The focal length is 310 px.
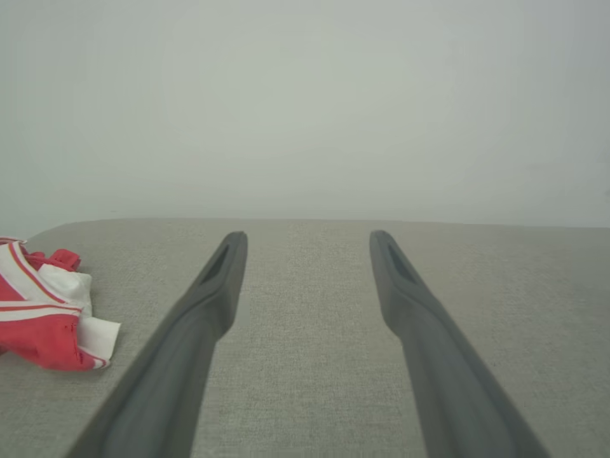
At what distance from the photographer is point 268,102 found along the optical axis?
57.1 cm

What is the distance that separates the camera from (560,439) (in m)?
0.200

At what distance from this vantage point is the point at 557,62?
0.544 m

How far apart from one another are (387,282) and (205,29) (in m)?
0.594

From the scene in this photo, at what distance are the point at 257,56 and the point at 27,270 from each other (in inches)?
18.08

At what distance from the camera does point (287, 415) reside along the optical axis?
0.711ft

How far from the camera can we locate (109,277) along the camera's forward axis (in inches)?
13.65

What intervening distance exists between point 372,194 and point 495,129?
28.0cm

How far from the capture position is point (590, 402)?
0.723 feet

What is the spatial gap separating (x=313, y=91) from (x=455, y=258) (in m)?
0.381

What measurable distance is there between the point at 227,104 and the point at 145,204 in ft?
0.895

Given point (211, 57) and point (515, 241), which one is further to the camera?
point (211, 57)

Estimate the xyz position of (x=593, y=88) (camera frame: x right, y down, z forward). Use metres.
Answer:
(0.578, -0.281, 0.564)

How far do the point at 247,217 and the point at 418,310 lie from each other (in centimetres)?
62.0

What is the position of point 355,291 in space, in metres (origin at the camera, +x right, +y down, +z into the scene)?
(0.053, 0.065, 0.326)

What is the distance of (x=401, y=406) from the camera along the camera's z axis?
222mm

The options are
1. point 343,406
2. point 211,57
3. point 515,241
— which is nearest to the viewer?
point 343,406

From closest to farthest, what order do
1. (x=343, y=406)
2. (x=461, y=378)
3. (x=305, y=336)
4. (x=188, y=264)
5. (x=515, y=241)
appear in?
(x=461, y=378) → (x=343, y=406) → (x=305, y=336) → (x=188, y=264) → (x=515, y=241)

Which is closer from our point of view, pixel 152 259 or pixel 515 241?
pixel 152 259

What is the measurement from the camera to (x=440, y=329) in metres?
0.065

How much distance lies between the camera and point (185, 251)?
15.59 inches

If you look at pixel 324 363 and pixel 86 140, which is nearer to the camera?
pixel 324 363

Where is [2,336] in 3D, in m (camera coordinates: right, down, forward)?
(-0.214, 0.076, 0.220)
